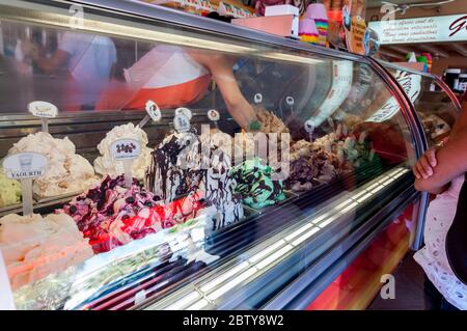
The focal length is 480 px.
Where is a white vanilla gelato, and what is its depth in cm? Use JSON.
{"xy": [58, 165], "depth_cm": 112.1}
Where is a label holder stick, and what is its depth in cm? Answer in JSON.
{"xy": [27, 195], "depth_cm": 100.8}
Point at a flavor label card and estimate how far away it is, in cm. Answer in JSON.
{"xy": [126, 149], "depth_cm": 114.2}
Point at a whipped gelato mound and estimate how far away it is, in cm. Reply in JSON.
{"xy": [197, 172], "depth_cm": 124.5}
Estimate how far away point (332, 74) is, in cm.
181.0
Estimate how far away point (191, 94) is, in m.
1.517
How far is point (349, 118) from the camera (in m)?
1.920
